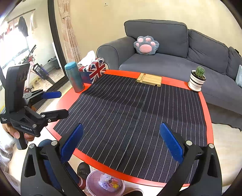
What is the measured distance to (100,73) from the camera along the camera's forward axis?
0.55 m

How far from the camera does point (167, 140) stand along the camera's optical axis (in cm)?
8.4

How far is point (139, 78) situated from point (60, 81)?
1.49m

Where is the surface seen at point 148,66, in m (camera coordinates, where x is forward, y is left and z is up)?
(0.686, -0.220, 0.251)

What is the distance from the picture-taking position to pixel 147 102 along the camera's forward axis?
1.198ft

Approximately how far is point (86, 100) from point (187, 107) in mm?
439

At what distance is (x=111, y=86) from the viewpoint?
0.46 m

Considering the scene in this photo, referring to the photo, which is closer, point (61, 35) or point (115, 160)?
point (115, 160)

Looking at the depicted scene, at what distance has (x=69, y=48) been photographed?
1.12 m

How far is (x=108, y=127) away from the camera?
0.981ft

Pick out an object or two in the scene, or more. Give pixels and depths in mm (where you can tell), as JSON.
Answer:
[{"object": "dark shoe", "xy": [82, 170], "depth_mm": 481}, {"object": "pinkish translucent bin", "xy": [92, 187]}]

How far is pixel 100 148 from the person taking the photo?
9.60 inches

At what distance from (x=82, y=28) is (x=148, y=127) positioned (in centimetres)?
148.3

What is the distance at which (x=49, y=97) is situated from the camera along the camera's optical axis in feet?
0.63

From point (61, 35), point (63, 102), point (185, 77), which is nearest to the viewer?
point (63, 102)

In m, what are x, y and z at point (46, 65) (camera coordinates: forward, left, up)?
(1.995, 2.243, 0.964)

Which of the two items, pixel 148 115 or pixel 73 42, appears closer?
pixel 148 115

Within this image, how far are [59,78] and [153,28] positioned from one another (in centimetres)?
196.0
